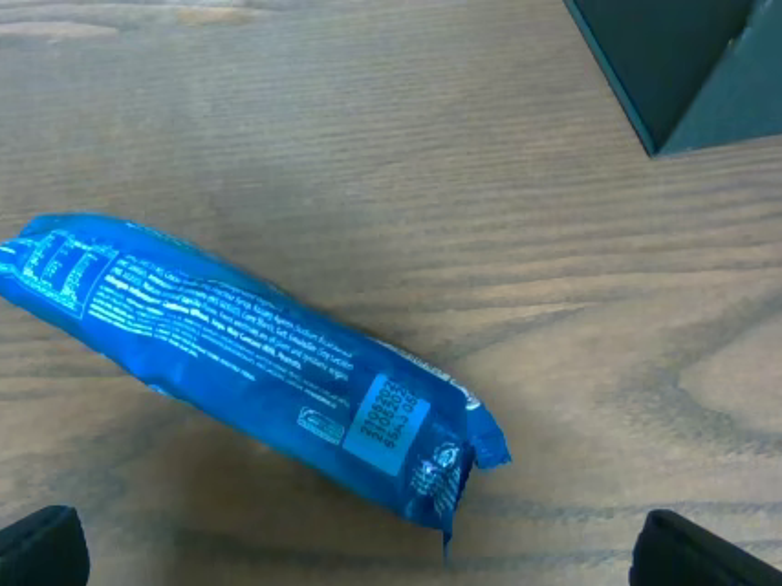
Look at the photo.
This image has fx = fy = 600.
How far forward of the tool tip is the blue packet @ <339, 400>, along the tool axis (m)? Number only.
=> 0.070
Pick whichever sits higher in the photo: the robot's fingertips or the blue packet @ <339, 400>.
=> the blue packet @ <339, 400>
